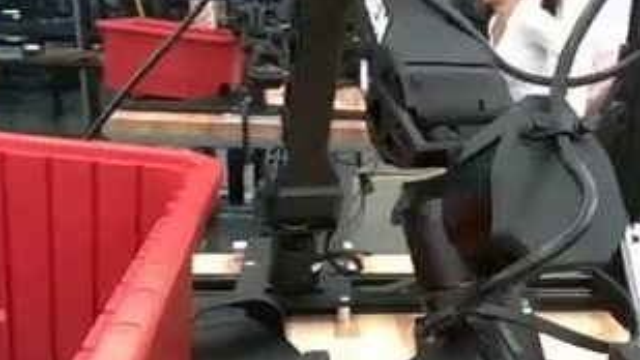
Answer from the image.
Prompt: Find which of pixel (634, 81) and pixel (435, 298) lies farther from the camera.
Response: pixel (634, 81)

Prompt: Could you estimate how far pixel (533, 274) is from the camera? (Unit: inches) Just the number.
Response: 11.2

Prompt: ok so pixel (280, 154) and pixel (413, 236), which one is further away from the camera in this shot
Response: pixel (280, 154)

Prompt: Check which of pixel (518, 344) and pixel (195, 52) is farther from the camera.
Response: pixel (195, 52)

Prompt: Estimate the distance that separates pixel (435, 298) and pixel (195, 52). (Unit: inches) Just the number.
Response: 89.4

Prompt: how far away is pixel (280, 154) from pixel (533, 274)
(Unit: inches) Just the number.
Response: 17.4

